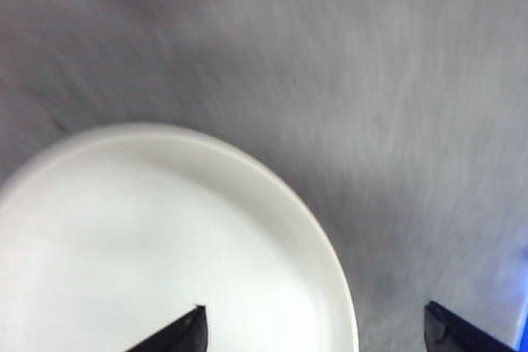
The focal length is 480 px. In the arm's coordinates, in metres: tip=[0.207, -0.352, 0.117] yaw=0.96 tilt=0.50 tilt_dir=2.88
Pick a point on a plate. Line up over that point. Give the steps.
Plate: at (134, 222)
Spot straight below the gripper: (357, 300)
Gap right in the image ≈ -0.118 m
Gap up in the image ≈ 0.042 m
Image right, in the arm's axes = (cos(yaw), sin(yaw)) = (cos(0.96), sin(0.96)) = (0.574, 0.819)
Image up, in the arm's axes = (-sin(yaw), cos(yaw)) = (-0.819, 0.574)
Move = gap right · image right + gap up · image up = -0.118 · (0.574, 0.819) + 0.042 · (-0.819, 0.574) = (-0.102, -0.073) m
Goal = tip + move = (0.207, -0.352) + (-0.102, -0.073) = (0.105, -0.425) m
Distance to move = √((-0.102)² + (-0.073)²) = 0.125 m
Lined up to begin with (within 0.02 m)? 0.125 ≥ 0.02, so no
